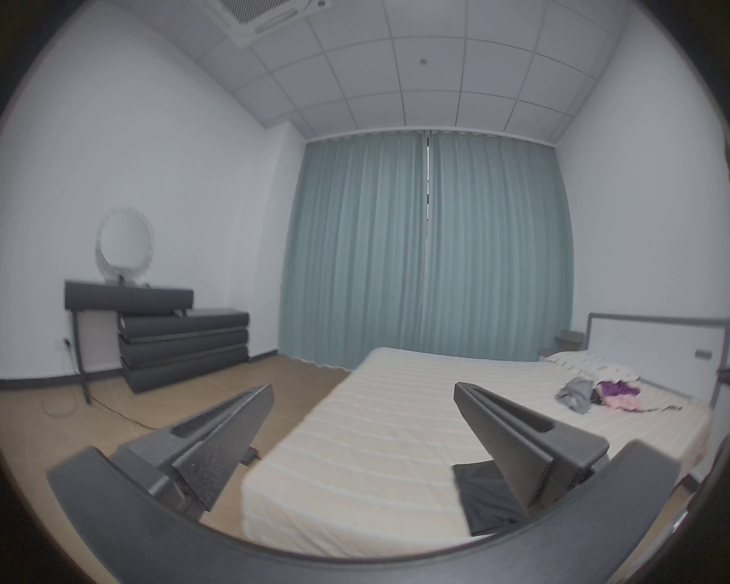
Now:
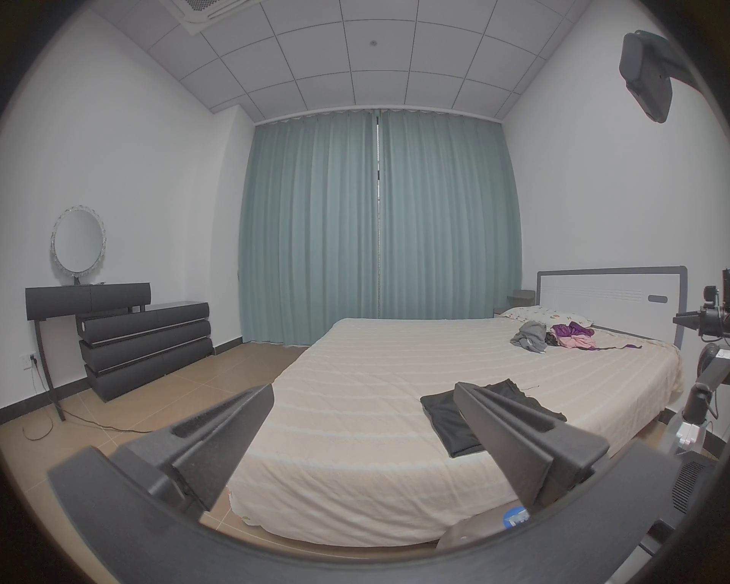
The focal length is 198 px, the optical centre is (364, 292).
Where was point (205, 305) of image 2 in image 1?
[246, 315]
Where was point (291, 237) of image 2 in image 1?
[336, 256]
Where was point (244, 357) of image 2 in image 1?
[277, 369]
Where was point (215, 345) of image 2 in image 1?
[250, 354]
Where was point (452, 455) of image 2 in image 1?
[472, 534]
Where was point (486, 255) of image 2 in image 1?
[536, 290]
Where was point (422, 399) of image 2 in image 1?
[454, 468]
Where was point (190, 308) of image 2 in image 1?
[230, 317]
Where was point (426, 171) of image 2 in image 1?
[477, 197]
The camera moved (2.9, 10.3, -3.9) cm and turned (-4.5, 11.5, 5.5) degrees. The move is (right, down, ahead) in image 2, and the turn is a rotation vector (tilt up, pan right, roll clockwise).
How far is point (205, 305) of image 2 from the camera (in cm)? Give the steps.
Same point in image 1: (246, 315)
Lens distortion: too large to triangulate
Depth by eye ≈ 165.1 cm
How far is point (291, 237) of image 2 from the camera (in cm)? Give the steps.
Same point in image 1: (336, 256)
Lens distortion: small
With the camera's turn undone = (336, 256) rotated by (4.5, -11.5, -5.5) degrees = (288, 242)
Parallax in y = 242 - 237 = 5 px, too small to triangulate
Depth by eye ≈ 204.5 cm
